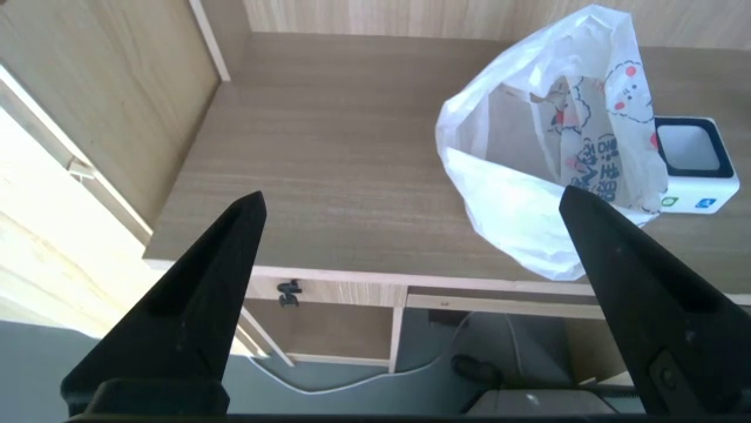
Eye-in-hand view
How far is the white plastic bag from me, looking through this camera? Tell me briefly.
That's 56.0 cm.

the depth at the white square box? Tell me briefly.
About 45.5 cm.

